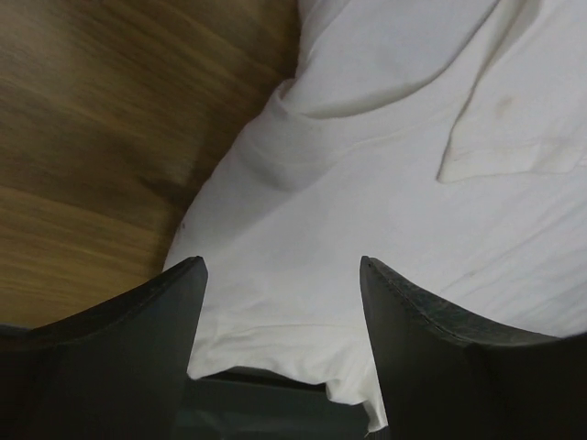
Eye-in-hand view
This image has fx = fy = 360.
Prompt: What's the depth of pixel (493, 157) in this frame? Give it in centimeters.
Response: about 19.9 cm

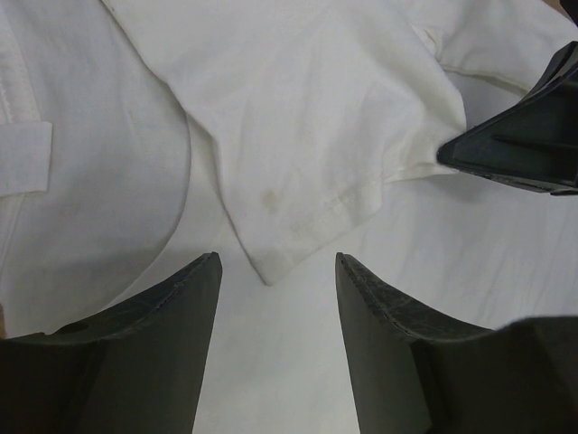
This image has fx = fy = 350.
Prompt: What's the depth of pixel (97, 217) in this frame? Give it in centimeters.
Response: about 14.3 cm

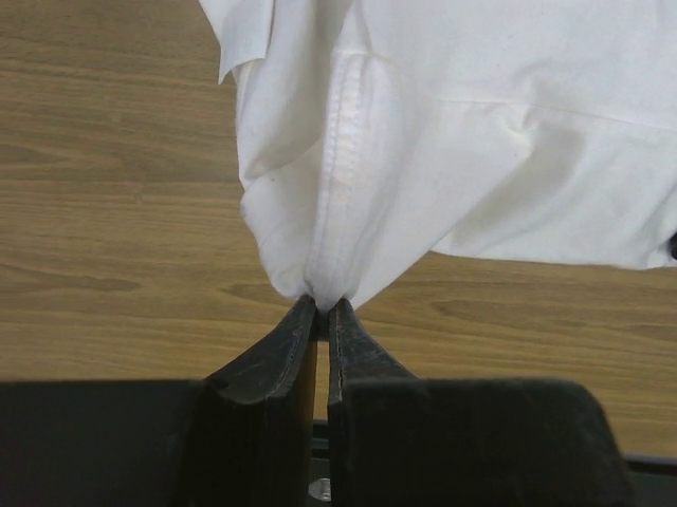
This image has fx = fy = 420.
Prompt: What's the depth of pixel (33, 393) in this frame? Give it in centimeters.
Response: about 3.4 cm

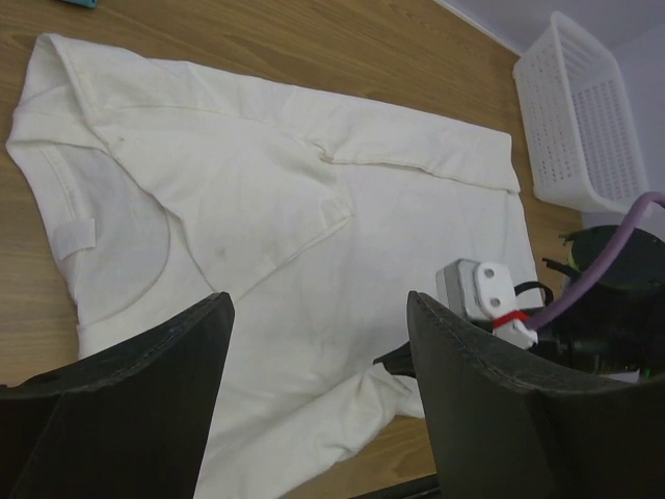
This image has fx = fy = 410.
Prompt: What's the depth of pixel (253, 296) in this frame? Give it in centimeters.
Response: about 37.8 cm

